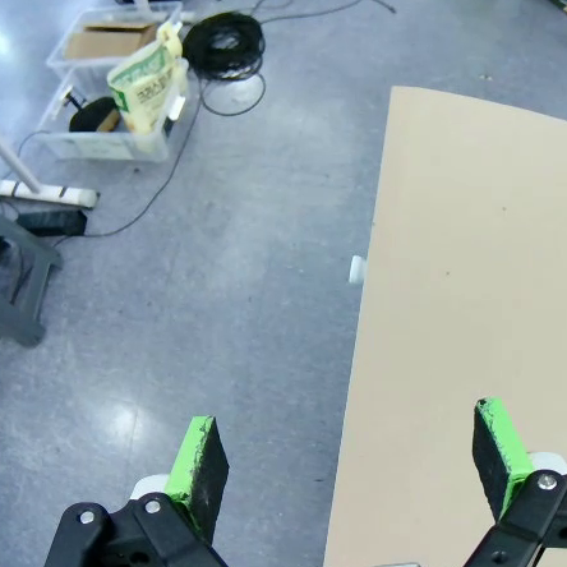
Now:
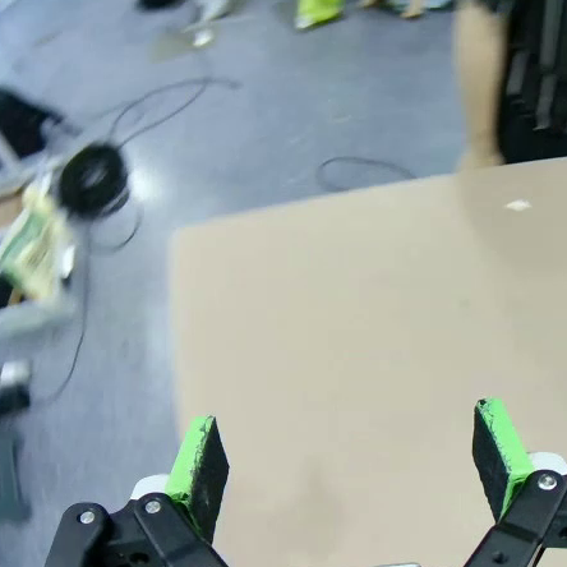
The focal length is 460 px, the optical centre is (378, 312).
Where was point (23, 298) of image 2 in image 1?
[116, 128]
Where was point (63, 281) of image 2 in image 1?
[166, 125]
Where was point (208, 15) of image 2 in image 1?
out of view
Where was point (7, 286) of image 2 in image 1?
[102, 112]
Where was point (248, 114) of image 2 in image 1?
[397, 39]
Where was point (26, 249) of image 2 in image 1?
[140, 81]
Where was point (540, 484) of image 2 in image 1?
on the gripper
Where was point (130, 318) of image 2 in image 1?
[221, 184]
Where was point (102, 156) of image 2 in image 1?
[240, 26]
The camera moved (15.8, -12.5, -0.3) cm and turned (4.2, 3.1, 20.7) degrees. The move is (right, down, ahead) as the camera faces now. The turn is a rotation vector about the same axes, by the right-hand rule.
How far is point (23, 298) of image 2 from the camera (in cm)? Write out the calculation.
Same point in image 1: (116, 128)
Lens distortion: too large to triangulate
Depth ≈ 145.9 cm
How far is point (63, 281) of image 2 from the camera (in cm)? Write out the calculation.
Same point in image 1: (166, 125)
Lens distortion: too large to triangulate
Depth ≈ 146.8 cm
